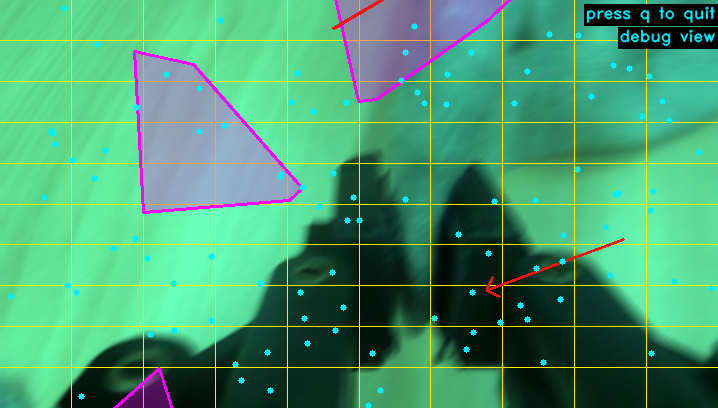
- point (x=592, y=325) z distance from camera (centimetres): 6.2
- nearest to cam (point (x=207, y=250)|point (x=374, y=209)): point (x=374, y=209)
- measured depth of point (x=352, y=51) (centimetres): 18.8
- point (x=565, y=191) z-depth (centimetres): 14.8
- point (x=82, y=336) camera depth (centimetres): 14.6
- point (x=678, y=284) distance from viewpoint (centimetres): 13.0
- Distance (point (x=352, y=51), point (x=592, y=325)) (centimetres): 15.0
